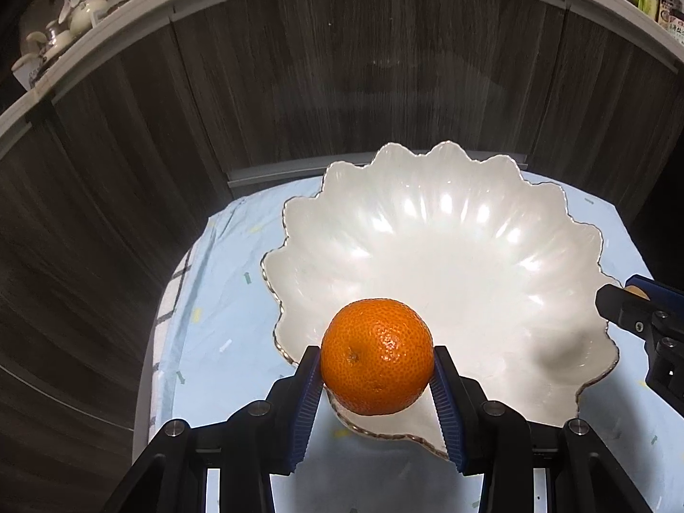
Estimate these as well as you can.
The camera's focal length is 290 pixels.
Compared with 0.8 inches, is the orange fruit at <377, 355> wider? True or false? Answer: True
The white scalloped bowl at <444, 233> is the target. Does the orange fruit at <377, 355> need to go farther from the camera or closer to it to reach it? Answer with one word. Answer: Farther
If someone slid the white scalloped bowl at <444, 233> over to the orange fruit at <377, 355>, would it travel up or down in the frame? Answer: Down
